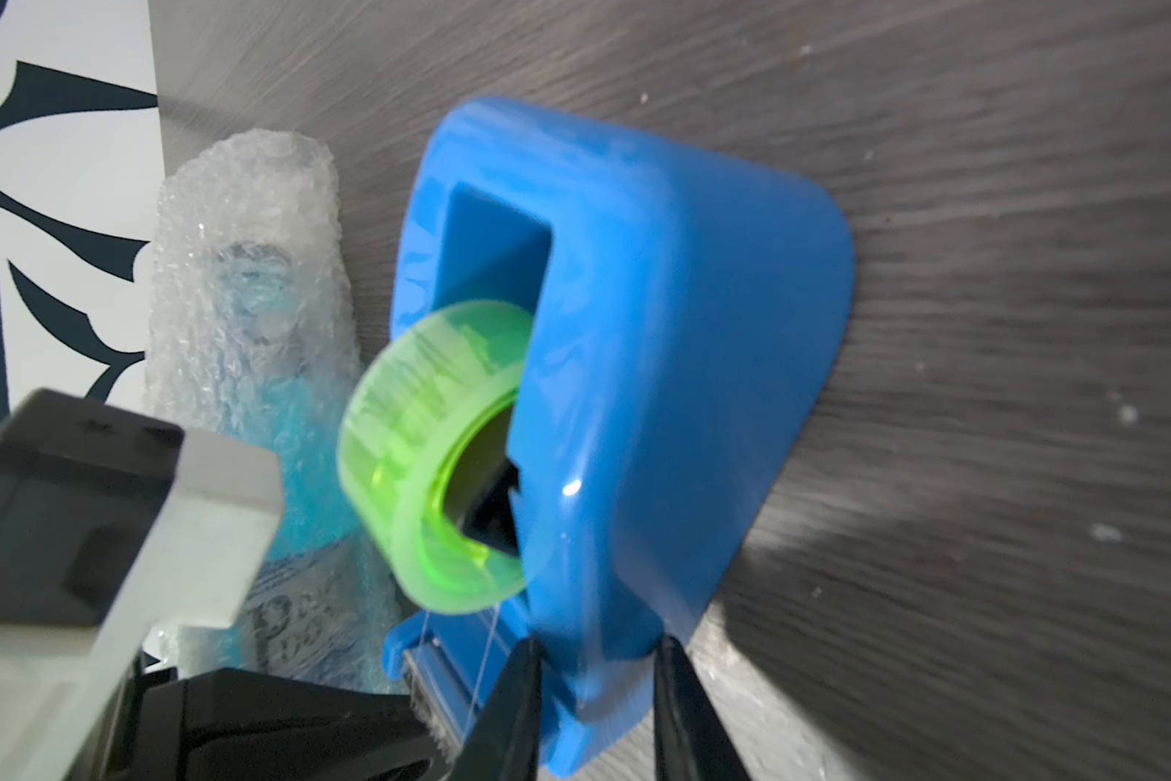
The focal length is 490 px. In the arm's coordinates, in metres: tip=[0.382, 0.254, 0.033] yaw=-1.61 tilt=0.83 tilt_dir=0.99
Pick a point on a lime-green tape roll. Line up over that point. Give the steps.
Lime-green tape roll: pixel (429, 460)
Where the gripper would land: (611, 658)
Gap right in the image ≈ -0.004 m
Gap up in the image ≈ 0.042 m
Image right, in the arm's axes = (cos(yaw), sin(yaw)) = (cos(-1.61), sin(-1.61)) = (-0.039, -0.999)
Image up, in the arm's axes = (-sin(yaw), cos(yaw)) = (0.999, -0.039)
Move = gap right × image right + gap up × image up = -0.004 × (-0.039, -0.999) + 0.042 × (0.999, -0.039) = (0.042, 0.002) m
Target = tip + move = (0.382, 0.254) + (0.042, 0.002) = (0.424, 0.256) m
Length of the move = √(0.042² + 0.002²) = 0.042 m
Lined up to begin with (within 0.02 m)? 0.042 ≥ 0.02, so no
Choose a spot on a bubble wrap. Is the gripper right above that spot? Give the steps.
Bubble wrap: pixel (248, 239)
Where the gripper would land: (611, 658)
Gap right in the image ≈ -0.160 m
Gap up in the image ≈ 0.090 m
Image right, in the arm's axes = (cos(yaw), sin(yaw)) = (cos(-1.61), sin(-1.61)) = (-0.039, -0.999)
Image up, in the arm's axes = (-sin(yaw), cos(yaw)) = (0.999, -0.039)
Move = gap right × image right + gap up × image up = -0.160 × (-0.039, -0.999) + 0.090 × (0.999, -0.039) = (0.096, 0.156) m
Target = tip + move = (0.382, 0.254) + (0.096, 0.156) = (0.478, 0.410) m
Length of the move = √(0.096² + 0.156²) = 0.183 m
Lined up (within 0.02 m)? 0.183 ≥ 0.02, so no
